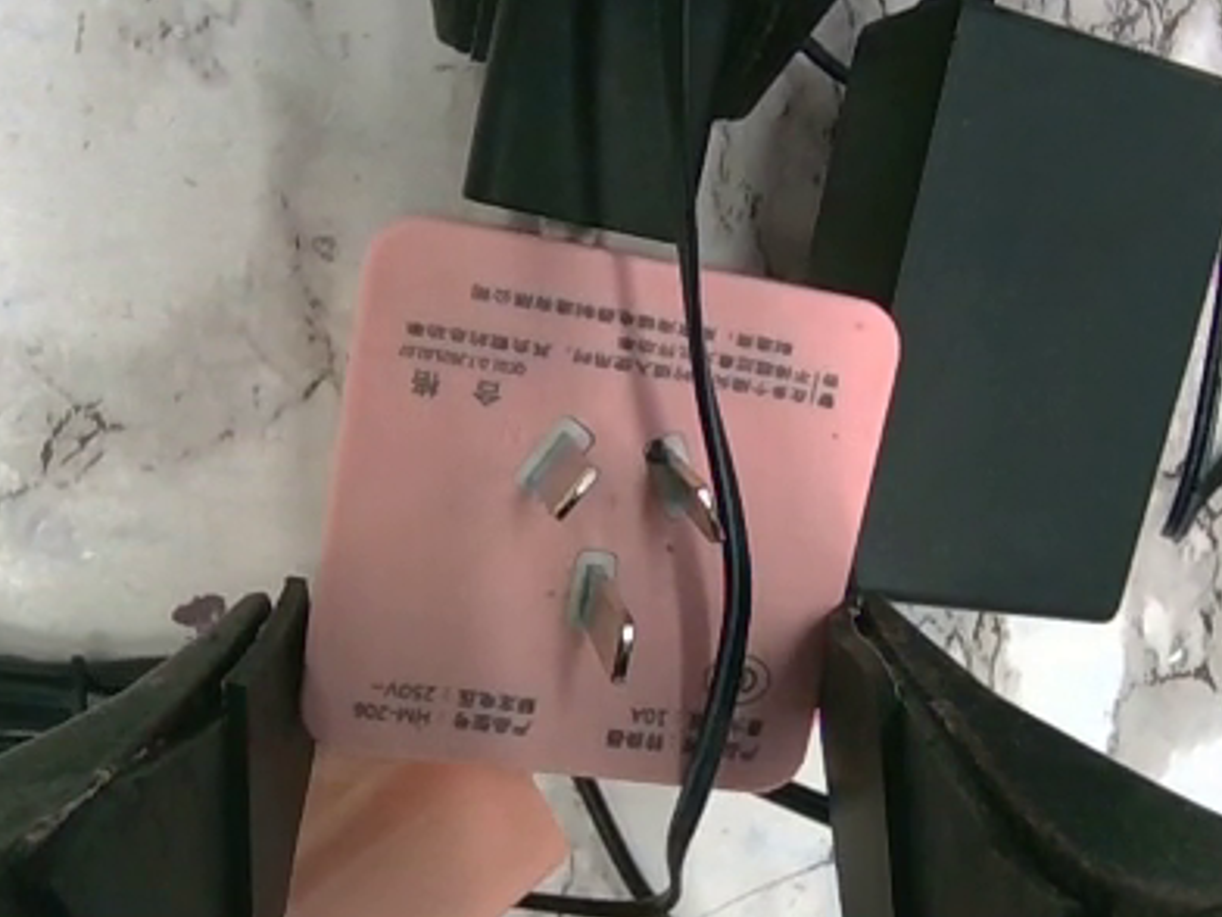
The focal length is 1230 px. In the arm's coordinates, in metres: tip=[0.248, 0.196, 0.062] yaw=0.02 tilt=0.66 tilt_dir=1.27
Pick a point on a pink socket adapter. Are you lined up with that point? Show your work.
Pink socket adapter: at (519, 587)
Going straight down, the gripper lands at: (582, 633)
Gap right in the image ≈ -0.009 m
Gap up in the image ≈ 0.010 m
Image right, in the arm's axes = (cos(yaw), sin(yaw)) = (cos(0.02), sin(0.02)) = (1.000, 0.020)
Image up, in the arm's axes = (-sin(yaw), cos(yaw)) = (-0.020, 1.000)
Move = gap right × image right + gap up × image up = -0.009 × (1.000, 0.020) + 0.010 × (-0.020, 1.000) = (-0.009, 0.010) m
Goal = tip + move = (0.248, 0.196) + (-0.009, 0.010) = (0.239, 0.206) m
Distance to move = √((-0.009)² + 0.010²) = 0.013 m
Lined up (within 0.02 m)? 0.013 < 0.02, so yes
